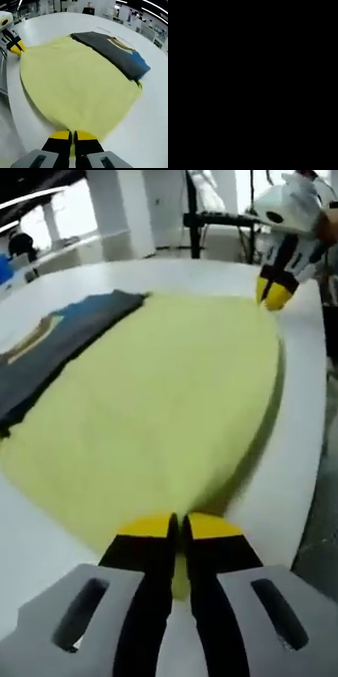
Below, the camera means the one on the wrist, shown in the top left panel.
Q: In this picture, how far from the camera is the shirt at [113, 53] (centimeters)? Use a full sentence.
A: Measured from the camera, the shirt at [113, 53] is 26.9 centimeters away.
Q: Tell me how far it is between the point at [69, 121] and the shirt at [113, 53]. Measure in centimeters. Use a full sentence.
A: The 3D distance between the point at [69, 121] and the shirt at [113, 53] comes to 25.1 centimeters.
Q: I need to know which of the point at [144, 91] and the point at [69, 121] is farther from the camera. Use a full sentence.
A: Of the point at [144, 91] and the point at [69, 121], the more remote from the camera is the point at [144, 91].
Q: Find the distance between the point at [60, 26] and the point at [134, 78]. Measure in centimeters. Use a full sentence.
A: Taking depth into account, the point at [60, 26] and the point at [134, 78] are 53.8 centimeters apart.
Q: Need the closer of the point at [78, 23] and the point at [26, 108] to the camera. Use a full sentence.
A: When the point at [78, 23] and the point at [26, 108] are compared by distance to the camera, the closer is the point at [26, 108].
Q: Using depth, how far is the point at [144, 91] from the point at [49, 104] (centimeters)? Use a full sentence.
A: Measured in 3D, the distance from the point at [144, 91] to the point at [49, 104] is 23.4 centimeters.
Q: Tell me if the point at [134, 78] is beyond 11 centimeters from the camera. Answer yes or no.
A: Yes.
